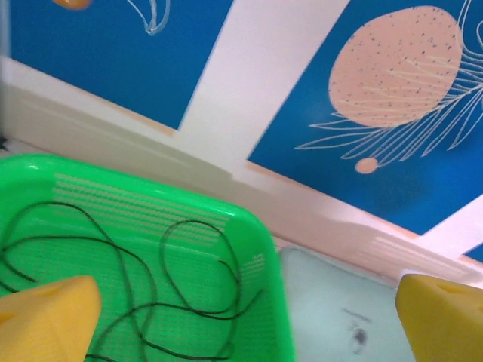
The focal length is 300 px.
How much reach is still needed along the approach axis to get level with the green basket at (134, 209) in inches? Roughly is fine. 11
Determine if the green basket is positioned left of the end effector. Yep
